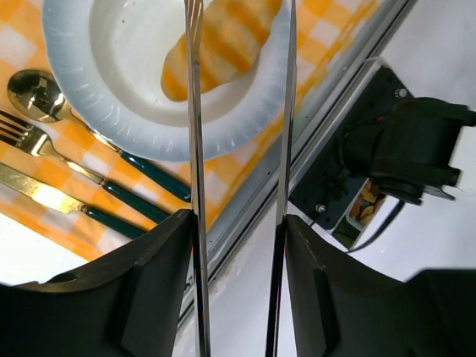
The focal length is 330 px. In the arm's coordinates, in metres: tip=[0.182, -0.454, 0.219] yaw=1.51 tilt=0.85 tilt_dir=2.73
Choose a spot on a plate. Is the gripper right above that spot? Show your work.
Plate: at (81, 85)
Going straight down, the gripper lands at: (174, 179)
Error right in the image ≈ -0.076 m
Error up in the image ≈ 0.080 m
Image right, in the arm's axes = (cos(yaw), sin(yaw)) = (cos(1.51), sin(1.51)) = (0.061, 0.998)
Image up, in the arm's axes = (-sin(yaw), cos(yaw)) = (-0.998, 0.061)
Move = error right * image right + error up * image up = -0.076 * (0.061, 0.998) + 0.080 * (-0.998, 0.061) = (-0.084, -0.071) m
New position = tip + move = (0.182, -0.454) + (-0.084, -0.071) = (0.098, -0.525) m
Distance to move = sqrt((-0.084)^2 + (-0.071)^2) = 0.110 m
Lined up (within 0.02 m)? 0.110 >= 0.02, so no
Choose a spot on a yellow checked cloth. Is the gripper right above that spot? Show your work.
Yellow checked cloth: at (5, 9)
Going straight down, the gripper lands at: (174, 179)
Error right in the image ≈ -0.130 m
Error up in the image ≈ 0.138 m
Image right, in the arm's axes = (cos(yaw), sin(yaw)) = (cos(1.51), sin(1.51)) = (0.061, 0.998)
Image up, in the arm's axes = (-sin(yaw), cos(yaw)) = (-0.998, 0.061)
Move = error right * image right + error up * image up = -0.130 * (0.061, 0.998) + 0.138 * (-0.998, 0.061) = (-0.146, -0.121) m
New position = tip + move = (0.182, -0.454) + (-0.146, -0.121) = (0.036, -0.575) m
Distance to move = sqrt((-0.146)^2 + (-0.121)^2) = 0.190 m
Lined up (within 0.02 m)? 0.190 >= 0.02, so no
